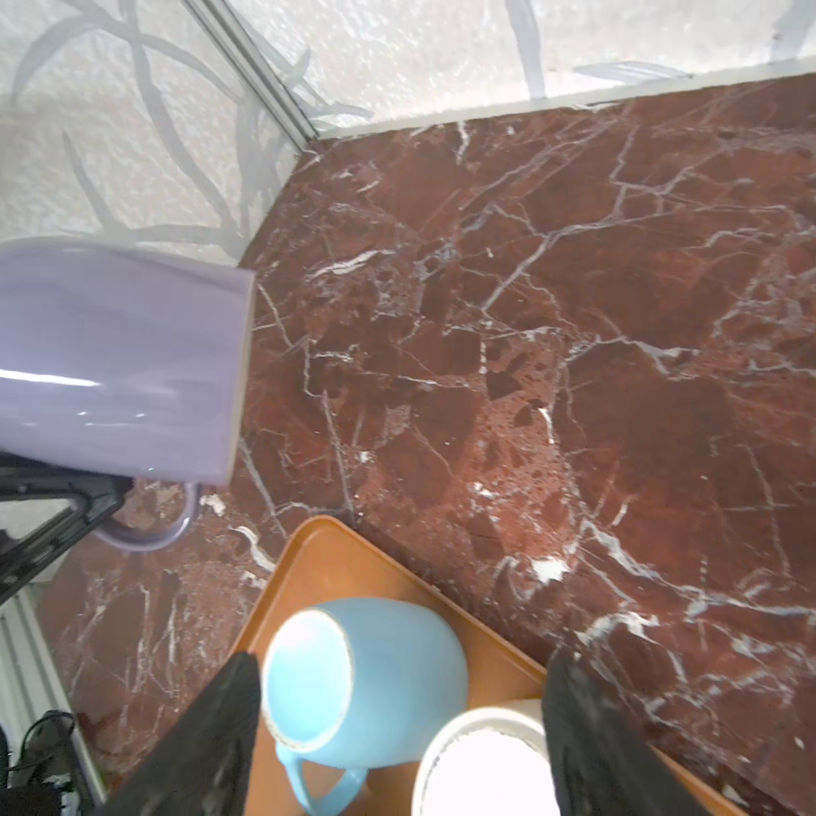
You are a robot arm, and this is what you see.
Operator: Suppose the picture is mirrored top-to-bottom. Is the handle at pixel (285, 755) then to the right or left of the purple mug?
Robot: Right
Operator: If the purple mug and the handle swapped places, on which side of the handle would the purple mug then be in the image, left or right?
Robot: Right
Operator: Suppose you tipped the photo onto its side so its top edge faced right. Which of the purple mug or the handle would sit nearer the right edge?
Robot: The purple mug
